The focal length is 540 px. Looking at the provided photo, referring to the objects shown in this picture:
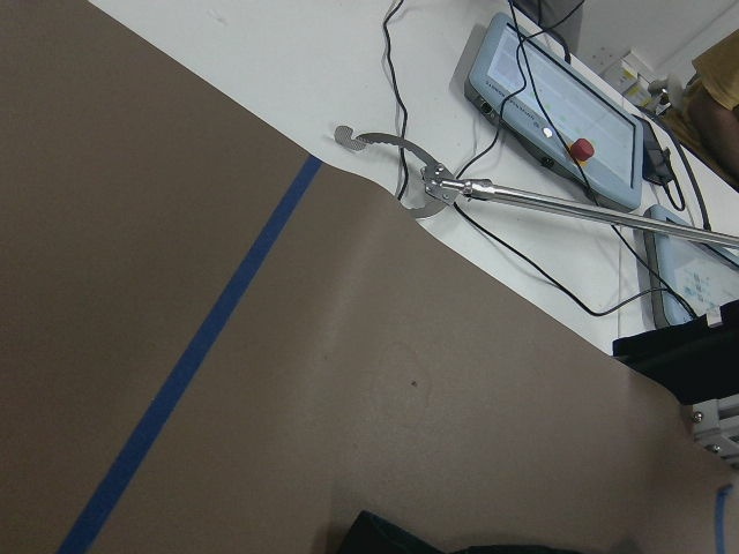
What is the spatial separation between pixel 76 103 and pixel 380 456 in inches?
10.14

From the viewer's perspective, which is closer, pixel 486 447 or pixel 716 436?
pixel 486 447

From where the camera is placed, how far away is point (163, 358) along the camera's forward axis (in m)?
0.26

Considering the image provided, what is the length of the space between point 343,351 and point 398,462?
0.225 ft

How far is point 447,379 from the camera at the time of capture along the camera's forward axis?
34.0 cm

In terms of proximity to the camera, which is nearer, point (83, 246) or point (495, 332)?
point (83, 246)

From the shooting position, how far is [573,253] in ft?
2.17

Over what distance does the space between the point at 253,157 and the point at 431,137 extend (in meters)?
0.33

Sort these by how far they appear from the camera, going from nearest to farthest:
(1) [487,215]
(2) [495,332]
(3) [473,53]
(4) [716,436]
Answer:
1. (2) [495,332]
2. (4) [716,436]
3. (1) [487,215]
4. (3) [473,53]

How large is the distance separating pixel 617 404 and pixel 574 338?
0.189ft

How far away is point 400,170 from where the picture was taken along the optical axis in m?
0.57

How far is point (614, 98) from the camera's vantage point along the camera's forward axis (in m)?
0.89

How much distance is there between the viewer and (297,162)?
35.9 centimetres

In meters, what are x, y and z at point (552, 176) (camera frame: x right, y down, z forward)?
(0.242, -0.139, 0.714)

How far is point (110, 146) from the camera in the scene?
296mm

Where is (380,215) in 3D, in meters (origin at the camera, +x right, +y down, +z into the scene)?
(0.007, -0.045, 0.372)

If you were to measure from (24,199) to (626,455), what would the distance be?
1.350 ft

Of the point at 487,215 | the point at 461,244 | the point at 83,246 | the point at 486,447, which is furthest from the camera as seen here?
the point at 487,215

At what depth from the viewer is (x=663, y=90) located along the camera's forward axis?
1584mm

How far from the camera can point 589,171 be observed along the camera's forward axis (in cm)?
70.9

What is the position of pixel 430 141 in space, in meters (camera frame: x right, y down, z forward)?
(0.069, -0.160, 0.619)

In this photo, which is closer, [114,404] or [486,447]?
[114,404]

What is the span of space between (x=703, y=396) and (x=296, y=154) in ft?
1.26
